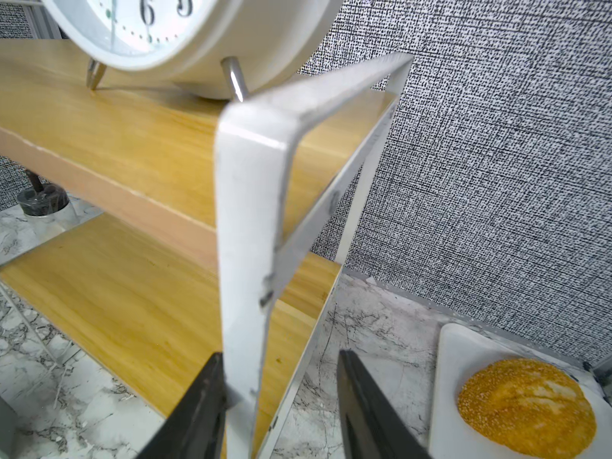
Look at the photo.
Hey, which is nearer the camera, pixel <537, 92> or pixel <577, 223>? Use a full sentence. Between pixel <537, 92> and pixel <577, 223>, the one more in the foreground is pixel <537, 92>.
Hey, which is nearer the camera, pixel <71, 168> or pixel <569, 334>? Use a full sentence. Between pixel <71, 168> and pixel <569, 334>, the one more in the foreground is pixel <71, 168>.
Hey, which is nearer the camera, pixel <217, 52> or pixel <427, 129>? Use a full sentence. Between pixel <217, 52> and pixel <427, 129>, the one more in the foreground is pixel <217, 52>.
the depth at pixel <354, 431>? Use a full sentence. As far as I can tell, pixel <354, 431> is 0.079 m from the camera.
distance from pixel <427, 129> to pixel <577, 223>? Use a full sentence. The real-world distance between pixel <427, 129> and pixel <577, 223> is approximately 0.235 m.
